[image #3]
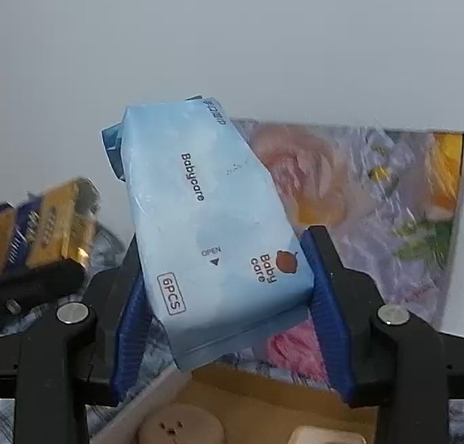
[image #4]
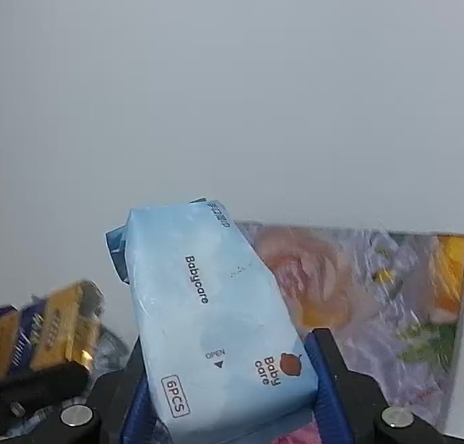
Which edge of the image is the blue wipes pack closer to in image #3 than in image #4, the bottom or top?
Top
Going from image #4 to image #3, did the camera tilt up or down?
Down
